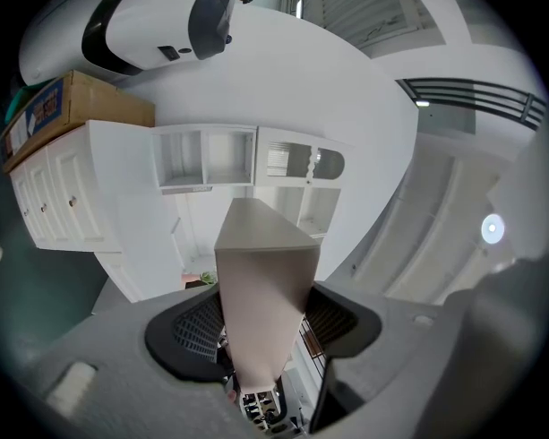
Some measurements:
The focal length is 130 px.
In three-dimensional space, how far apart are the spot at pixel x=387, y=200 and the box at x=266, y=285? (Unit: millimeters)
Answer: 2470 mm
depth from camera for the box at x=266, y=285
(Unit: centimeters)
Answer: 7.5 cm
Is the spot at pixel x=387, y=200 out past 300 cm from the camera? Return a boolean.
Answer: False
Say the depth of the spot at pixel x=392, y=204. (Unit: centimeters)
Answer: 381.6 cm
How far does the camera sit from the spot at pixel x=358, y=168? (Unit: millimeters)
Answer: 1214 mm
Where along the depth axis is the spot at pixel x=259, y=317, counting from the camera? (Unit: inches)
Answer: 3.2 in
